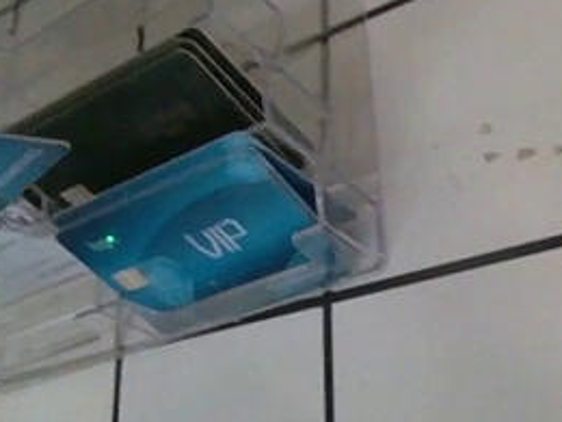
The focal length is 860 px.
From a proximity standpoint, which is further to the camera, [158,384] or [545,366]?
[158,384]

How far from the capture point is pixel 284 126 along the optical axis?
9.94 inches

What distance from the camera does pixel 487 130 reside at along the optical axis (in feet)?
0.835

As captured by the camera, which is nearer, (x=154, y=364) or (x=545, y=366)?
(x=545, y=366)

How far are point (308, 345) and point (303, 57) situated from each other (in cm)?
10.7

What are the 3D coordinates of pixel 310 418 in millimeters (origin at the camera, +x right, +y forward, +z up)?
(9, 268, -65)

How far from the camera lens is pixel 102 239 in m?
0.290

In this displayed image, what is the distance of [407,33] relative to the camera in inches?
11.33

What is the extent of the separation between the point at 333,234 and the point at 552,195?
6.5 centimetres

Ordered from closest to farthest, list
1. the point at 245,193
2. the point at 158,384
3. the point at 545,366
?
the point at 545,366
the point at 245,193
the point at 158,384

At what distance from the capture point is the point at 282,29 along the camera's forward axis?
32.8 centimetres

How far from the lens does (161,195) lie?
0.882 feet

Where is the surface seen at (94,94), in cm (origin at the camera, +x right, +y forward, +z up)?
(-5.3, 26.1, 3.4)

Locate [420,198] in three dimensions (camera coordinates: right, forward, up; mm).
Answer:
(43, 264, 4)

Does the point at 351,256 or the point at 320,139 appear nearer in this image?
the point at 351,256

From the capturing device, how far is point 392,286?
26.2 cm

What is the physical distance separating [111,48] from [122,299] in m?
0.137

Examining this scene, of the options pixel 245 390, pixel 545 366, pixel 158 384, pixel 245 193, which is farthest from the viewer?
pixel 158 384

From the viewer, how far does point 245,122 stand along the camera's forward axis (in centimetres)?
25.2

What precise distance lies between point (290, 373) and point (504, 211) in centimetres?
8.8

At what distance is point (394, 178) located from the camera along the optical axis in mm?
273

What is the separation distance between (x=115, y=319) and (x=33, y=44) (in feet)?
0.523

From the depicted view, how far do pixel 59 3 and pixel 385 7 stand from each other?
20.9 centimetres
